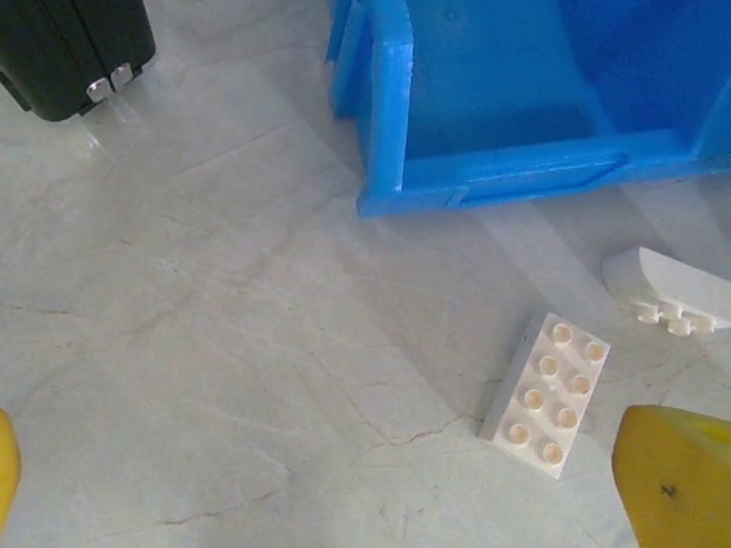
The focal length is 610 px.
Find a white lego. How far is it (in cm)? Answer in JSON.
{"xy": [536, 414], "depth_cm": 25.6}
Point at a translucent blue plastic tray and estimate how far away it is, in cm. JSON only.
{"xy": [570, 17], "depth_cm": 32.8}
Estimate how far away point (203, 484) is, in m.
0.255
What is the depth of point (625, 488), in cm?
9.1
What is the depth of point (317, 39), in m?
0.322
